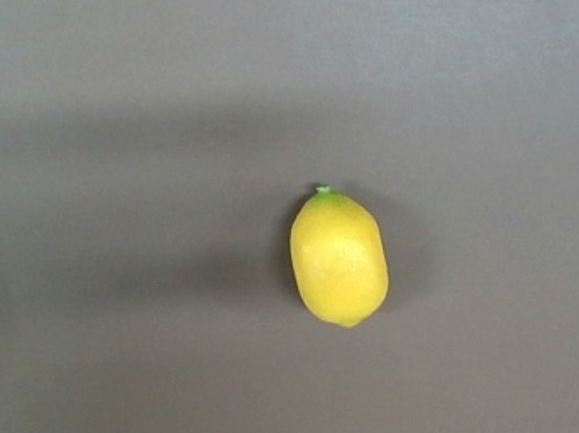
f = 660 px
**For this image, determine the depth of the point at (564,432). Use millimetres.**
479 millimetres

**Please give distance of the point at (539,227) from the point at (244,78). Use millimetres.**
226 millimetres

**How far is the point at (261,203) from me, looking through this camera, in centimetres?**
45.6 centimetres

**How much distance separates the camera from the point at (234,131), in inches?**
17.5 inches

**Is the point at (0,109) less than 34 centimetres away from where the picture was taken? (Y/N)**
N

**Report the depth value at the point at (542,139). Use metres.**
0.428 metres

